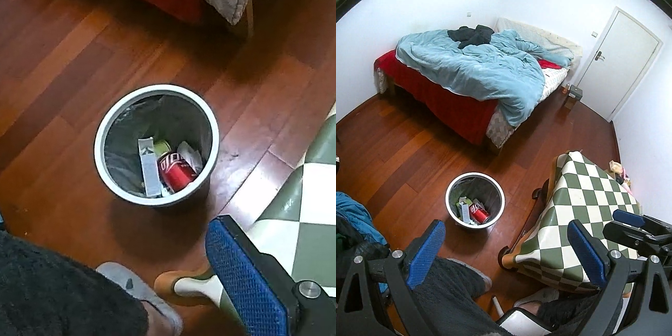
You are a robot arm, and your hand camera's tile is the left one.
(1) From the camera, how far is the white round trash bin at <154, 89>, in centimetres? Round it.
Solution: I'd say 68 centimetres.
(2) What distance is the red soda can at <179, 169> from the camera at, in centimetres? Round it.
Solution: Somewhere near 74 centimetres.
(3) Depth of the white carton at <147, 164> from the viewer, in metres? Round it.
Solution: Around 0.77 metres.
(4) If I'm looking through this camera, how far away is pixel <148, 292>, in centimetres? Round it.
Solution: Approximately 72 centimetres.
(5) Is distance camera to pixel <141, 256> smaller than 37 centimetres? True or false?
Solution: false
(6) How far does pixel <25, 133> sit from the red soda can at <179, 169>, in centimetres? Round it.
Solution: That's roughly 61 centimetres.
